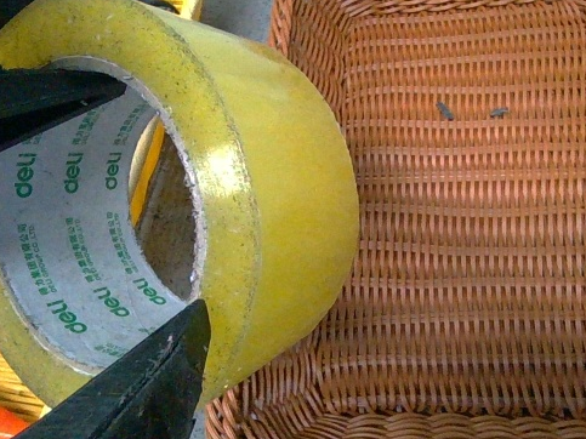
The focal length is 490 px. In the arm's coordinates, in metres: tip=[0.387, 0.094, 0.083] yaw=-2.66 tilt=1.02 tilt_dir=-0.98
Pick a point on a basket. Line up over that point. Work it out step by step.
Basket: at (579, 187)
Going straight down, the gripper lands at: (428, 398)
Error right in the image ≈ 0.092 m
Error up in the image ≈ 0.112 m
Image right, in the arm's axes = (cos(yaw), sin(yaw)) = (cos(-2.66), sin(-2.66)) = (-0.886, -0.463)
Image up, in the arm's axes = (-sin(yaw), cos(yaw)) = (0.463, -0.886)
Move = error right × image right + error up × image up = 0.092 × (-0.886, -0.463) + 0.112 × (0.463, -0.886) = (-0.030, -0.142) m
Goal = tip + move = (0.387, 0.094) + (-0.030, -0.142) = (0.357, -0.048) m
Length of the move = √((-0.030)² + (-0.142)²) = 0.145 m
Lined up before the move (within 0.02 m)? 0.145 ≥ 0.02, so no
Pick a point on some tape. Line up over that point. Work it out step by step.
Tape: at (69, 292)
Going straight down, the gripper lands at: (428, 398)
Error right in the image ≈ -0.103 m
Error up in the image ≈ 0.017 m
Image right, in the arm's axes = (cos(yaw), sin(yaw)) = (cos(-2.66), sin(-2.66)) = (-0.886, -0.463)
Image up, in the arm's axes = (-sin(yaw), cos(yaw)) = (0.463, -0.886)
Move = error right × image right + error up × image up = -0.103 × (-0.886, -0.463) + 0.017 × (0.463, -0.886) = (0.099, 0.033) m
Goal = tip + move = (0.387, 0.094) + (0.099, 0.033) = (0.486, 0.127) m
Length of the move = √(0.099² + 0.033²) = 0.104 m
Lined up before the move (within 0.02 m)? 0.104 ≥ 0.02, so no
